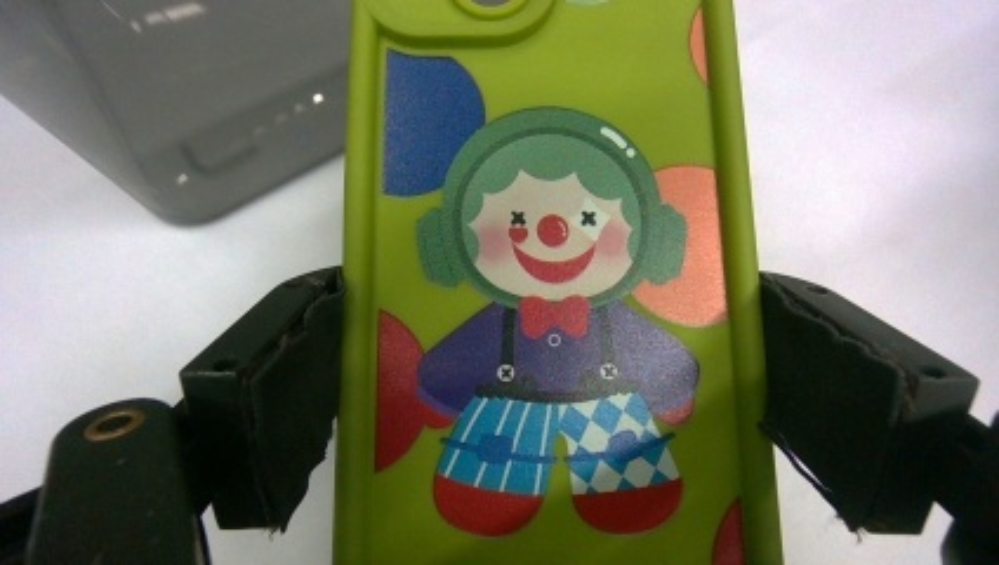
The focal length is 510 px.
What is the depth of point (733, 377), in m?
0.084
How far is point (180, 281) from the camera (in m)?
0.170
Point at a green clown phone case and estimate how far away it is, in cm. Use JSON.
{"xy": [550, 439], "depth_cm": 8.3}
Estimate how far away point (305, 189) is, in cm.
18.4
